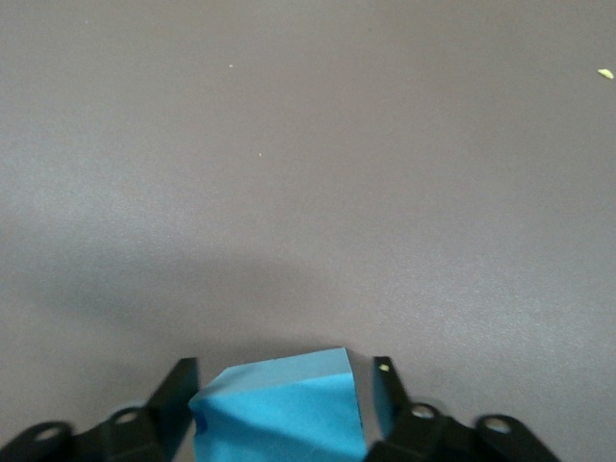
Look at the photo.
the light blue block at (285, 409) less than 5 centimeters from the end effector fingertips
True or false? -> True
